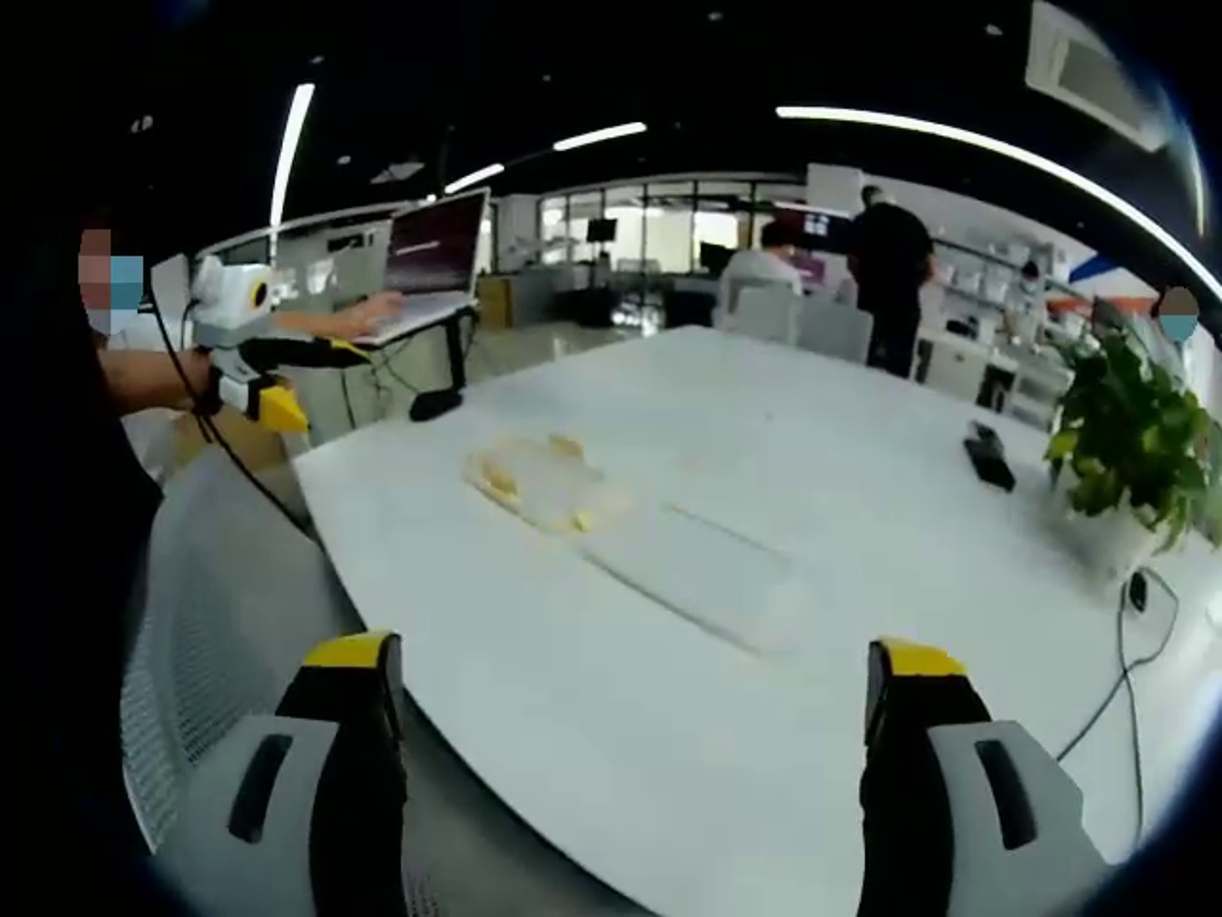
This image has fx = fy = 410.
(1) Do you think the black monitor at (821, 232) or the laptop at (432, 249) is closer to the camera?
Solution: The laptop.
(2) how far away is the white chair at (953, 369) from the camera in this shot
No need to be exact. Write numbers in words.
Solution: Two hundred eleven centimetres.
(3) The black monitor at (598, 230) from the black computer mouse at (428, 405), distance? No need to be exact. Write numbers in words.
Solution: Five hundred centimetres.
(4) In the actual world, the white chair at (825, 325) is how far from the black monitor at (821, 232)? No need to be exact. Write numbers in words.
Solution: Two hundred forty-five centimetres.
